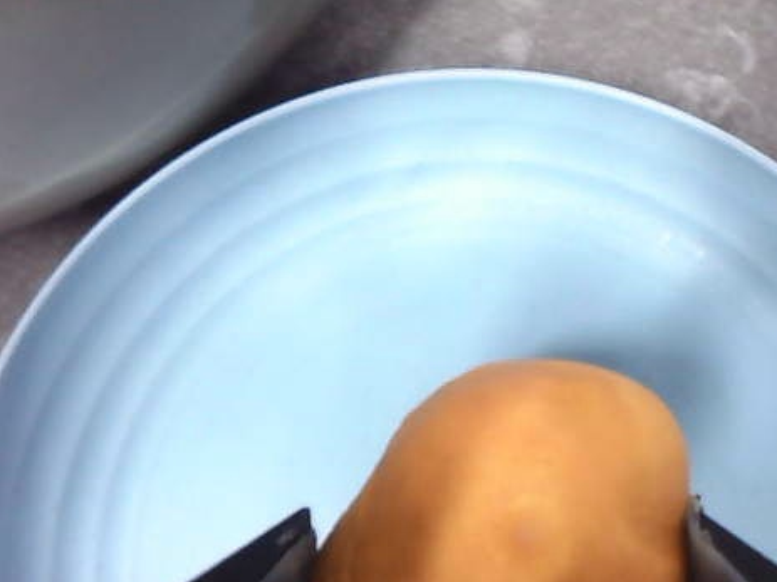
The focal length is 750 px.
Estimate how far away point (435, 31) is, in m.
0.187
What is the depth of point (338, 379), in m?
0.171
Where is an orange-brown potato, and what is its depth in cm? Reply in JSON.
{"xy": [502, 571], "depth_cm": 10.6}
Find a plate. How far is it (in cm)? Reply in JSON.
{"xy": [215, 368], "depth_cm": 17.2}
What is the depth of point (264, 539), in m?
0.115
